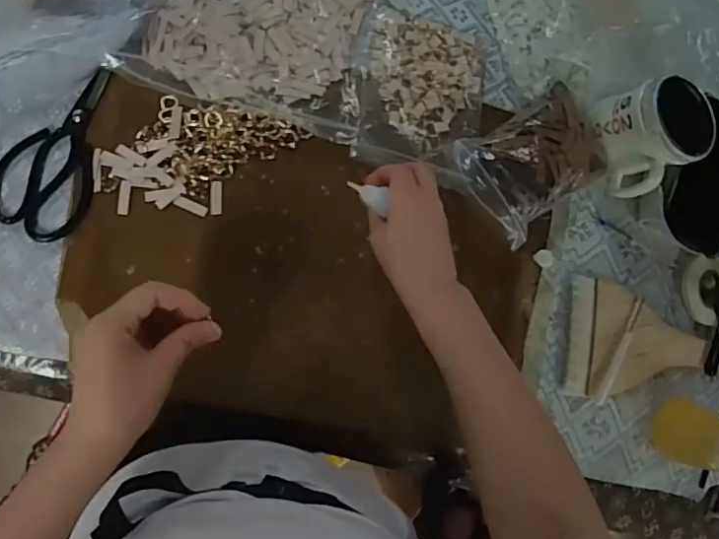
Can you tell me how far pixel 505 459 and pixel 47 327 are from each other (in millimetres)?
423

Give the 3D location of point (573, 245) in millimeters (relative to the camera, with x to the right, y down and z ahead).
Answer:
(226, -34, 615)

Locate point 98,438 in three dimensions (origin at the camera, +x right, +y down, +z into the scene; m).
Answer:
(-0.158, 0.101, 0.335)

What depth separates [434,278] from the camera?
1.617 ft

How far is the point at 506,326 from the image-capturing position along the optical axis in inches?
23.46

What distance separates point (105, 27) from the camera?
1.651ft

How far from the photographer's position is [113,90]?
0.53 metres

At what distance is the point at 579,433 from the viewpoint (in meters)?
0.62

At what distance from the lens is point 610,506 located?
24.88 inches

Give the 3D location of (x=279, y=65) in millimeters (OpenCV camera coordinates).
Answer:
(-64, -192, 546)

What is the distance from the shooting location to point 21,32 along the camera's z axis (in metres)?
0.48

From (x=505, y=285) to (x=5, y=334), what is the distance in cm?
49.0

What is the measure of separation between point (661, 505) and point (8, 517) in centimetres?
70.3

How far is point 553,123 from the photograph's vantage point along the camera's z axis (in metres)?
0.55

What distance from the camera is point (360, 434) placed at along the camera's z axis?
58.0 cm
